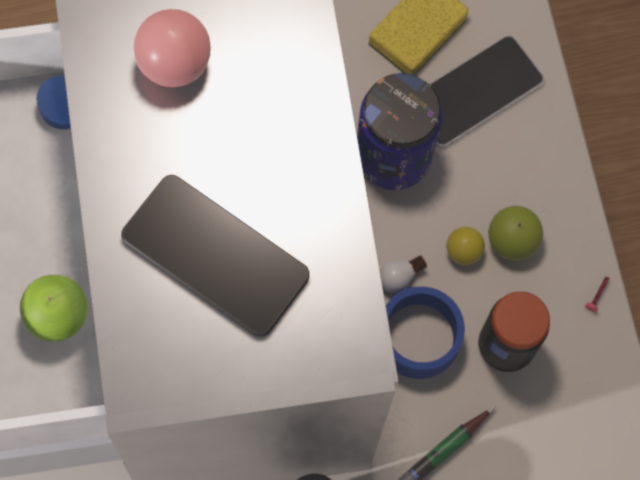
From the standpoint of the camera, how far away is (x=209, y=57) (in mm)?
1399

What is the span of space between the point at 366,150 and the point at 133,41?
40.3 centimetres

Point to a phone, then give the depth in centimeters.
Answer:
(215, 255), 137.5 centimeters

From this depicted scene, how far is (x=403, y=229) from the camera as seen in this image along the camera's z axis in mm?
1837

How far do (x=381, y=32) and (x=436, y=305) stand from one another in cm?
32.5

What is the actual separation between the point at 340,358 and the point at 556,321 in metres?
0.513

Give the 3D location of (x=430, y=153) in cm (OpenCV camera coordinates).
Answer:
(12.0, -9.4, 177.7)

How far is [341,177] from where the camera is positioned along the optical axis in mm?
1406

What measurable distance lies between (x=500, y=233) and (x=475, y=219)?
6.2 cm

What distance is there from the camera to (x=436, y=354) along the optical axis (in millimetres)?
1797

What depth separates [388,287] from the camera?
5.878ft

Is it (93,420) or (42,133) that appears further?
(42,133)

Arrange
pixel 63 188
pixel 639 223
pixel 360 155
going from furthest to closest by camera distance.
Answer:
pixel 639 223
pixel 360 155
pixel 63 188

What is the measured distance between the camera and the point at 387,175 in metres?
1.800

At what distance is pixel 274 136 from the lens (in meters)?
1.416

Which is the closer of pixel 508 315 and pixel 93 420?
pixel 93 420

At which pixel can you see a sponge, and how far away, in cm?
[416,31], 187.6 cm

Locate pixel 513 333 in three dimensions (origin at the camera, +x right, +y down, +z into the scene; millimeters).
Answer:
(199, 96, 1683)

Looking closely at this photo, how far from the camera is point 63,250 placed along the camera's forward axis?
59.85 inches
